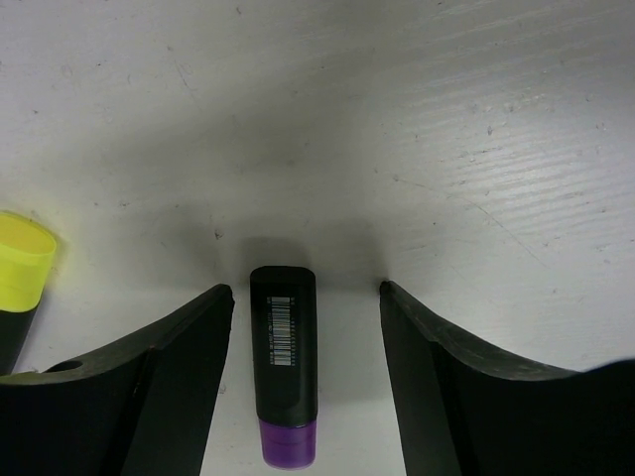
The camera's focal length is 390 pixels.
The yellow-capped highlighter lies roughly 9.8 cm from the fingertips.
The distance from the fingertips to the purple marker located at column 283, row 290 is 1.3 cm.
